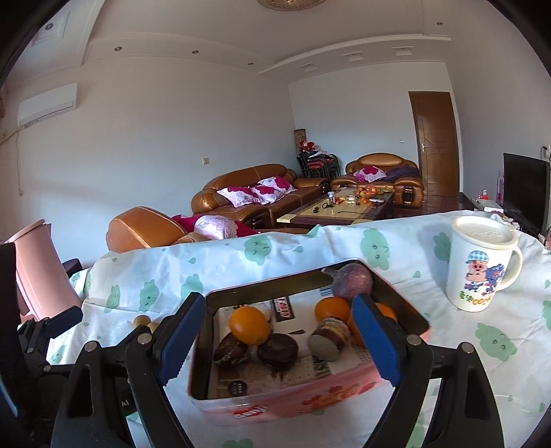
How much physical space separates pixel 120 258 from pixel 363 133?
4377 mm

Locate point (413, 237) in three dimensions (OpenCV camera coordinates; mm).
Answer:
(208, 0, 278)

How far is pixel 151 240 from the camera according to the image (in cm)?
105.4

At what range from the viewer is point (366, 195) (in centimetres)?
190.8

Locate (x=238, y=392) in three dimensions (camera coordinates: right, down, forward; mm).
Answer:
(-36, 139, 152)

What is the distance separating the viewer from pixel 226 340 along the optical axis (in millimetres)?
187

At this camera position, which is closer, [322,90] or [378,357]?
[378,357]

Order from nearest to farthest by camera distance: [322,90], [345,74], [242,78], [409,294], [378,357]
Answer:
[378,357]
[409,294]
[242,78]
[345,74]
[322,90]

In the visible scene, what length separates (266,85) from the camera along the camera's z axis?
3463mm

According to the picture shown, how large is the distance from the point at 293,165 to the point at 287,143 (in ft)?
1.580

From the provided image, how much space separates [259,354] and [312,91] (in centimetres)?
494.6

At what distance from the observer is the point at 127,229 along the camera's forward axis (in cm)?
108.1

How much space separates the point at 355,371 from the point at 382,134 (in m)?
4.385

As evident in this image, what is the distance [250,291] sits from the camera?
251mm

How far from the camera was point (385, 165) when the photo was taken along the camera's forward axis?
3275 millimetres

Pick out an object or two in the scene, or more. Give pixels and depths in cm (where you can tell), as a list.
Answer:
- tan fruits (141,321)
- white lidded cartoon mug (482,264)
- tin (285,403): 11.3 cm

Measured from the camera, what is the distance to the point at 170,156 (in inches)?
89.39

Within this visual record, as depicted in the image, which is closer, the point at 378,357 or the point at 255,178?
the point at 378,357
